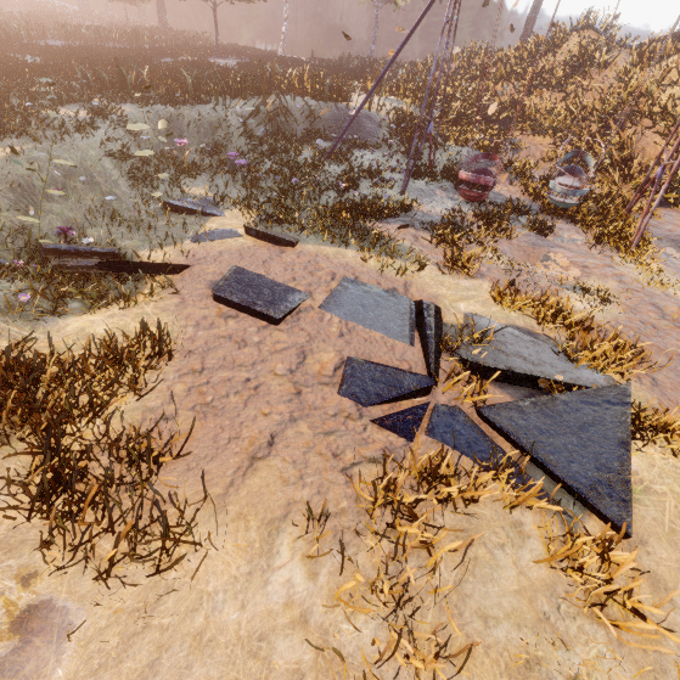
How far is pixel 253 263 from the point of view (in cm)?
748

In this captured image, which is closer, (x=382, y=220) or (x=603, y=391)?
(x=603, y=391)

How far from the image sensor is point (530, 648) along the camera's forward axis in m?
2.92

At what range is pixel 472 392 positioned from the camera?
499 centimetres

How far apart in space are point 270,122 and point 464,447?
1583 centimetres

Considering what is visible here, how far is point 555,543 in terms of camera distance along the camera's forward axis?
12.5ft

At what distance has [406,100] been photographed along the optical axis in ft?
65.9

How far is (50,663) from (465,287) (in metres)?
7.24

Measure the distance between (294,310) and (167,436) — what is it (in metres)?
2.84

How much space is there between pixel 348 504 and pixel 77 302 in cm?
528

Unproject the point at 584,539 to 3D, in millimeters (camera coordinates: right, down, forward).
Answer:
(2112, 1716, 3405)

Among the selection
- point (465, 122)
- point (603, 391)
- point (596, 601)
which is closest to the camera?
point (596, 601)

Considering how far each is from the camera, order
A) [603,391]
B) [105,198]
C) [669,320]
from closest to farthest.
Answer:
[603,391] → [669,320] → [105,198]

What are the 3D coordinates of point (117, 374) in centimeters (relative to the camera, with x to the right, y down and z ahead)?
(-267, 40, 468)

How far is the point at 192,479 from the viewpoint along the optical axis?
387 cm

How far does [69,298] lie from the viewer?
19.4 feet

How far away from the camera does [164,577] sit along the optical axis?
3077mm

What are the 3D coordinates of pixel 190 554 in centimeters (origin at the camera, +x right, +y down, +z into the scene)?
(-122, 174, 323)

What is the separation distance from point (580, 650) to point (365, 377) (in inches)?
127

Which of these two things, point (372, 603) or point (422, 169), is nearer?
point (372, 603)

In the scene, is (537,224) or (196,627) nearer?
(196,627)

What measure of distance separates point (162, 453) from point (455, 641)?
3.07m

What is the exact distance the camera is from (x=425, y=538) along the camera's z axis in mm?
3164
